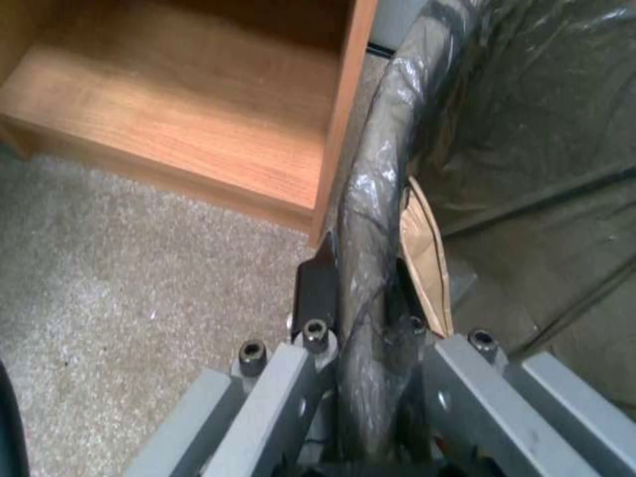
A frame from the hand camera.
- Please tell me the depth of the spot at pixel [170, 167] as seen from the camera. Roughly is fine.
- Looks like 0.36 metres.
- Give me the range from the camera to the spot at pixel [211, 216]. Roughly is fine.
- I'd estimate 0.40 metres.
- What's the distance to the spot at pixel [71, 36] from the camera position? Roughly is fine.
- About 0.39 metres.
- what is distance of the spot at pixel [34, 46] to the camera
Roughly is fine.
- That's 0.37 metres.
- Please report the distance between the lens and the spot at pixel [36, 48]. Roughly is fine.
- Close to 0.37 metres.
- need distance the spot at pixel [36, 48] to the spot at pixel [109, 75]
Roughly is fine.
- Approximately 0.08 metres.
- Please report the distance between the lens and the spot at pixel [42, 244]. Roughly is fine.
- 0.36 metres from the camera.
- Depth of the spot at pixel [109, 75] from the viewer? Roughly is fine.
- I'd say 0.38 metres.
